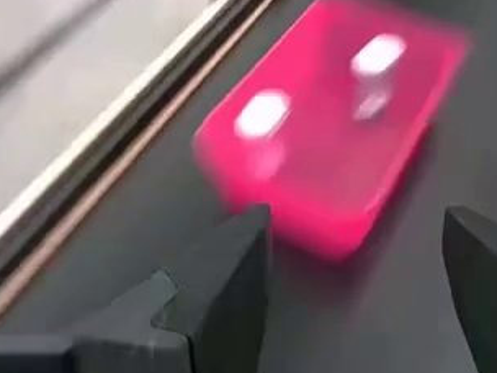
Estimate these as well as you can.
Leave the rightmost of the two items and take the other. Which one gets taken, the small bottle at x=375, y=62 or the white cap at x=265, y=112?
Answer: the white cap
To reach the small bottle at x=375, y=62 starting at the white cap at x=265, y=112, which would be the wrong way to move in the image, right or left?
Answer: left
